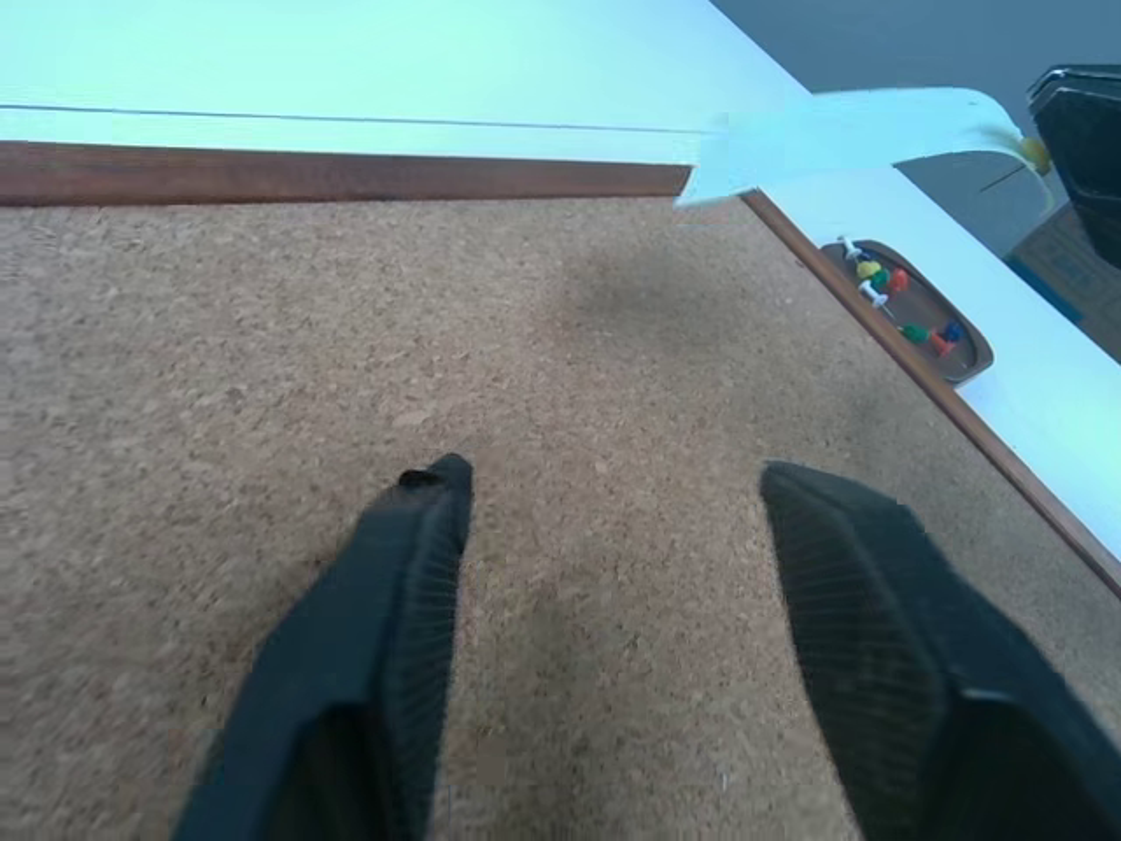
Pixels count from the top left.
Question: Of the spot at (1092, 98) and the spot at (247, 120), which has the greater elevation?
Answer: The spot at (1092, 98).

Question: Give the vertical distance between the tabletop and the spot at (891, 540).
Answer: Approximately 3.3in.

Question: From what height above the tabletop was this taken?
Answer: Approximately 5.0in.

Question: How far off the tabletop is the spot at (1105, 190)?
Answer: Approximately 4.5in.

